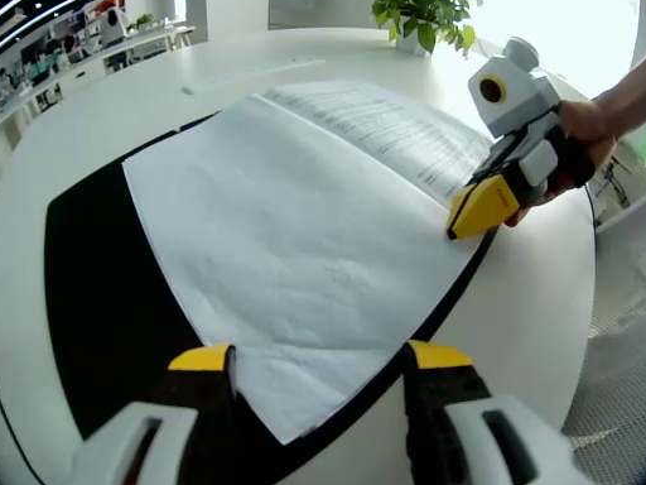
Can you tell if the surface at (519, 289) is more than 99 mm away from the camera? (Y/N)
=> Y.
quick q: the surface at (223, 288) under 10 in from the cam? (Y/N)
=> Y.
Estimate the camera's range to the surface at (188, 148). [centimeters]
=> The surface at (188, 148) sits about 22.8 cm away.
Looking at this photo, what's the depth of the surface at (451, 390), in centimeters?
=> The camera is 6.8 cm from the surface at (451, 390).
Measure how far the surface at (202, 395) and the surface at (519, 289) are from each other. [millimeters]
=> roughly 203 mm
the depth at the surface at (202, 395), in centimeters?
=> That's 6.9 cm.
